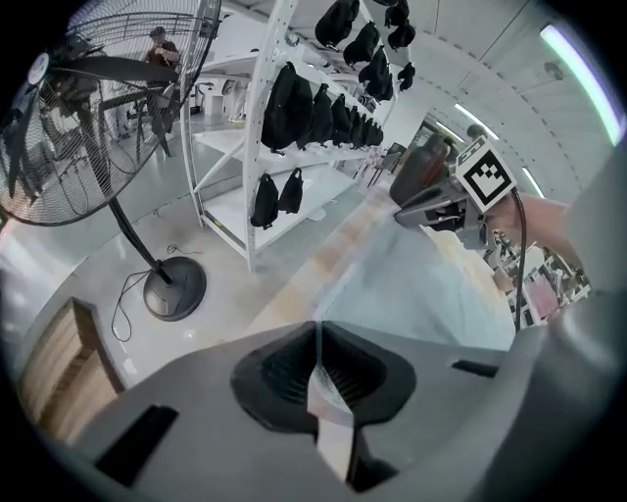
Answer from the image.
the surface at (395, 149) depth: 158.4 inches.
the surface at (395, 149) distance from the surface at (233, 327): 231.7 inches.
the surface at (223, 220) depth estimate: 35.3 inches.
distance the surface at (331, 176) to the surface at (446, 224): 81.2 inches.
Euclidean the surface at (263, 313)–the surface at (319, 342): 2.2 inches.
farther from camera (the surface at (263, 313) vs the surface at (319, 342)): The surface at (263, 313).
